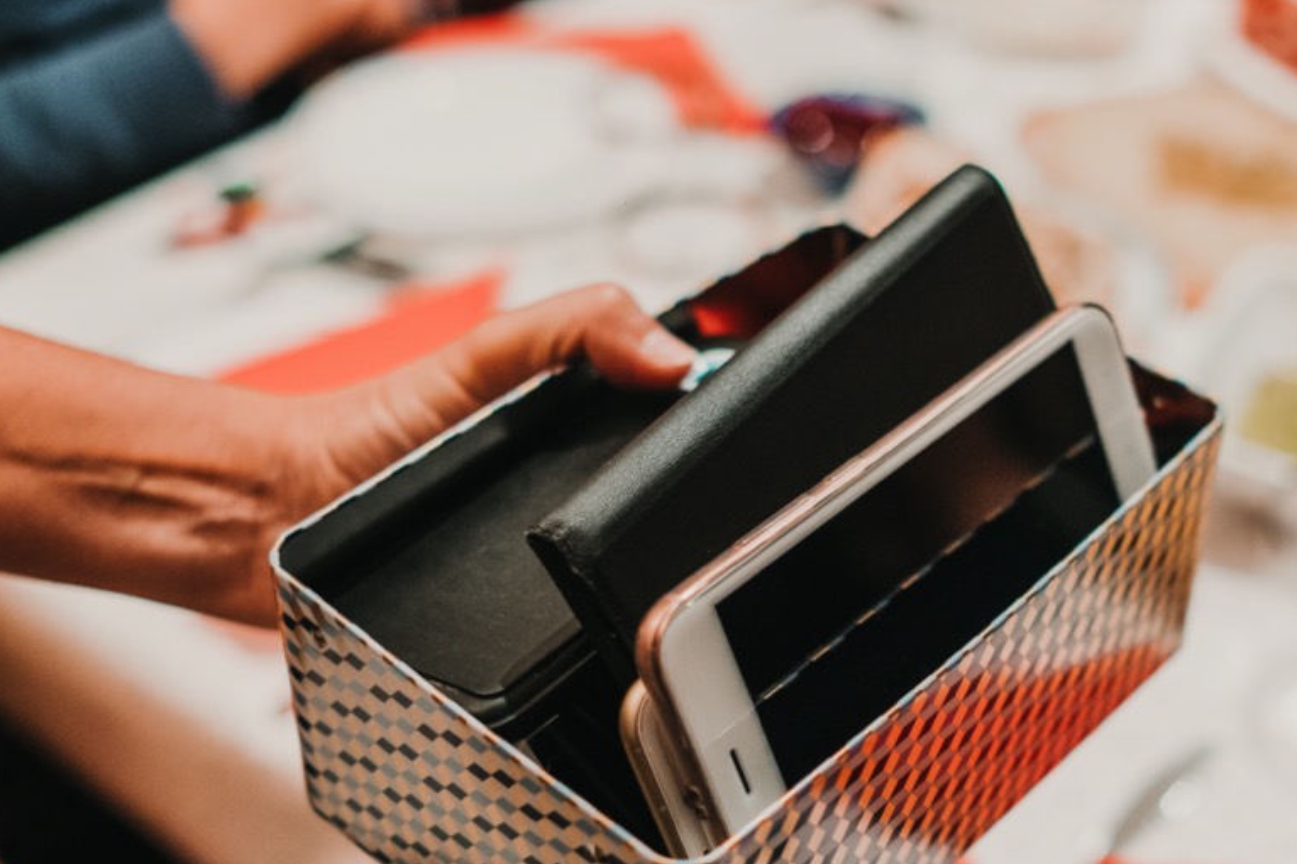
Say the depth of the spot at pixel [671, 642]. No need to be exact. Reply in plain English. In camera coordinates, the spot at pixel [671, 642] has a depth of 30cm.
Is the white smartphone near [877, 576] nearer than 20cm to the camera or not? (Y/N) N
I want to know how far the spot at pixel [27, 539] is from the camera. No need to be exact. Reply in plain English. Seen from the camera, the spot at pixel [27, 539] lies at a depth of 44cm.
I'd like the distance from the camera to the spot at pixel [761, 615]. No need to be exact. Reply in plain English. From the lens, the spot at pixel [761, 615] is about 33cm away.
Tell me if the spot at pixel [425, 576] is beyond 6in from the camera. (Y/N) Y
